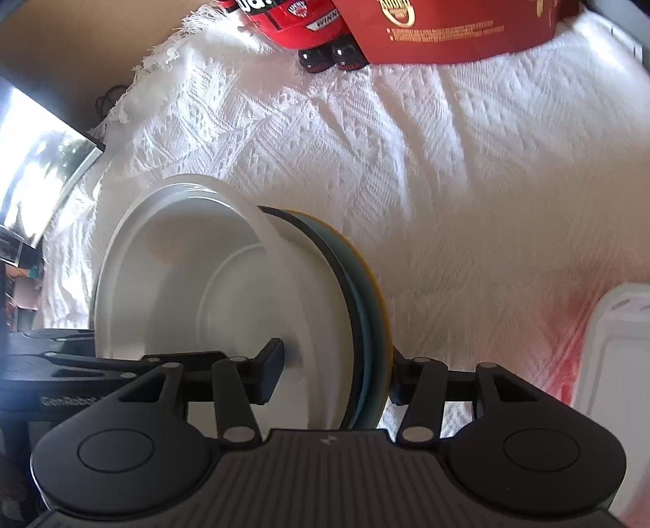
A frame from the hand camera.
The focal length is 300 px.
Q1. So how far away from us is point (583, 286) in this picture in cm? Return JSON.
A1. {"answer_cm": 13.2}

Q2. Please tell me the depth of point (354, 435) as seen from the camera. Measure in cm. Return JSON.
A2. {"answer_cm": 5.7}

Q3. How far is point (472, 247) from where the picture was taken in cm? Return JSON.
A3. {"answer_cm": 17.2}

